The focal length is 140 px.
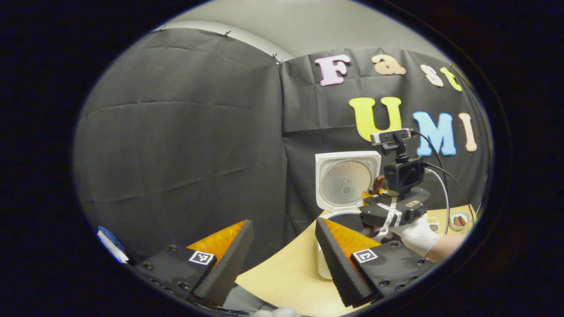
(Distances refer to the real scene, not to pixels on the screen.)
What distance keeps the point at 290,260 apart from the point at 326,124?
944 millimetres

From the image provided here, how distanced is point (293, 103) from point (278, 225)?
113.5 centimetres

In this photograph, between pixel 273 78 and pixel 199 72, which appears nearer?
pixel 199 72

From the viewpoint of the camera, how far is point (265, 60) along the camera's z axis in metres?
0.98

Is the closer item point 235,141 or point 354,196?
point 354,196

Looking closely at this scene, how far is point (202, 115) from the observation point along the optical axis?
2.017 feet

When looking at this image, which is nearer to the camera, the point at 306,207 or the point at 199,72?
the point at 199,72

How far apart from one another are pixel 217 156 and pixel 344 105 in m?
0.90

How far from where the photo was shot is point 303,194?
3.583 feet

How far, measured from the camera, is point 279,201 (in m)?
1.02

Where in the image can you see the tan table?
(286, 273)

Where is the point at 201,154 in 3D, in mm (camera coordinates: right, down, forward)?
(-408, -31, 619)

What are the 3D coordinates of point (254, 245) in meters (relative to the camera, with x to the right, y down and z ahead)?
(-0.200, 0.684, 0.814)

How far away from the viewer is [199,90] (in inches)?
23.02

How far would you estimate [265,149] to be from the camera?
3.159 ft

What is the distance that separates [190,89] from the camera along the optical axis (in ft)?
1.76

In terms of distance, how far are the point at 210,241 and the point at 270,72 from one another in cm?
135.2

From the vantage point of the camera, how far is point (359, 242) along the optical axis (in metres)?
0.08

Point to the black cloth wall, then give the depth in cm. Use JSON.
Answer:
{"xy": [184, 132], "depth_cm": 54.9}
